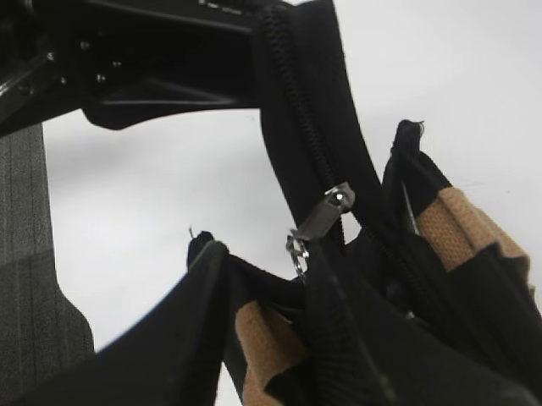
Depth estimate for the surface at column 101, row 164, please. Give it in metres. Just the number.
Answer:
0.439
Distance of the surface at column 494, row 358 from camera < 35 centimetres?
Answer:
yes
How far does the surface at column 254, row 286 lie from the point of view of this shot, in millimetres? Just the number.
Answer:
170
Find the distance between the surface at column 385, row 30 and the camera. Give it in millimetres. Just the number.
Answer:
464
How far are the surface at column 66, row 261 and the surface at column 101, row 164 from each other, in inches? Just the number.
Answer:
4.2
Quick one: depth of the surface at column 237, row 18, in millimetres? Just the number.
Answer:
141
